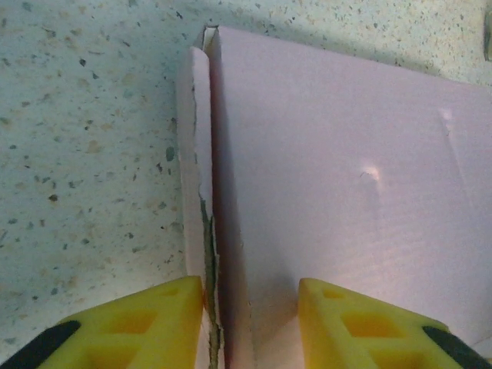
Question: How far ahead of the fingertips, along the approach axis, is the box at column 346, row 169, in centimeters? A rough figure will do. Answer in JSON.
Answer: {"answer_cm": 4}

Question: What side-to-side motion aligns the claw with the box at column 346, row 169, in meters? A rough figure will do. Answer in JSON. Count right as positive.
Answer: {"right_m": 0.04}

